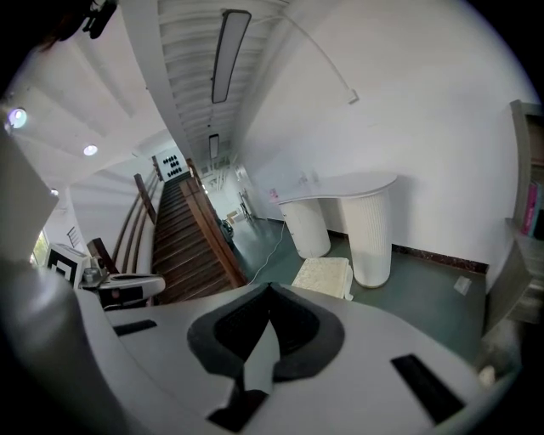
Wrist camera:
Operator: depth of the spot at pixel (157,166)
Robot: 140.6 inches
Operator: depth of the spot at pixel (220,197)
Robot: 204.7 inches
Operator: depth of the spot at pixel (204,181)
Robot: 188.3 inches
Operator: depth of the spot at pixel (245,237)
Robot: 116.0 inches
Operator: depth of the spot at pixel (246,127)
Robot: 81.9 inches
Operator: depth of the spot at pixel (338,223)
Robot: 55.3 inches
